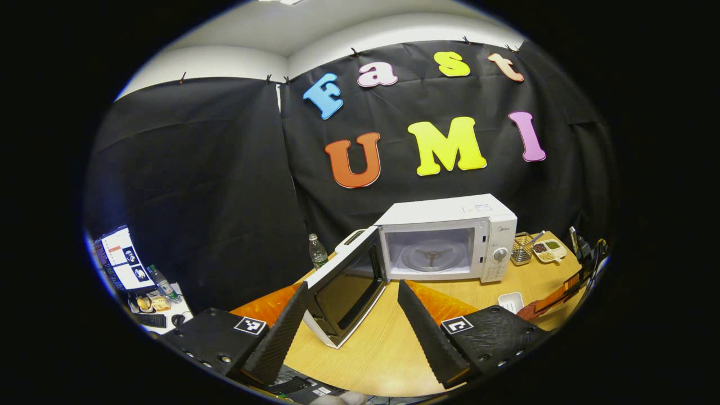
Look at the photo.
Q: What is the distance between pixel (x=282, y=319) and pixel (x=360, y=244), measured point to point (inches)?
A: The distance is about 13.2 in.
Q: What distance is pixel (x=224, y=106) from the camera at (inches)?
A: Approximately 25.7 in.
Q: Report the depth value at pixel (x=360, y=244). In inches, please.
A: About 16.1 in.
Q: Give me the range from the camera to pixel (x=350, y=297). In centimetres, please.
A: Approximately 37.0 cm.
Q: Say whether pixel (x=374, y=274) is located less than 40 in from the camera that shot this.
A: yes
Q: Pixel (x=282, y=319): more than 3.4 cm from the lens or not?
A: yes
